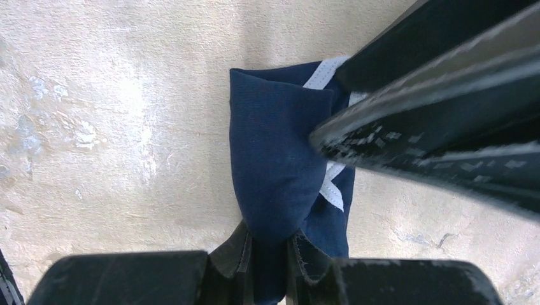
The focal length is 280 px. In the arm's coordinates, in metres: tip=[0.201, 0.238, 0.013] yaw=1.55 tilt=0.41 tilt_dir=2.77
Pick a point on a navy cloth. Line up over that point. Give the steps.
Navy cloth: at (280, 109)
Where the gripper would land: (267, 213)
Gap right in the picture ≈ 0.001 m
Gap up in the picture ≈ 0.065 m
Picture right, in the arm's axes = (cos(yaw), sin(yaw)) = (cos(1.55), sin(1.55)) = (0.021, 1.000)
Picture up, in the arm's axes = (-sin(yaw), cos(yaw)) = (-1.000, 0.021)
Move = gap right · picture right + gap up · picture up = 0.001 · (0.021, 1.000) + 0.065 · (-1.000, 0.021) = (-0.065, 0.002) m
Target = tip + move = (0.201, 0.238) + (-0.065, 0.002) = (0.136, 0.240) m
Length of the move = √((-0.065)² + 0.002²) = 0.065 m
Lined up before moving (within 0.02 m)? 0.065 ≥ 0.02, so no
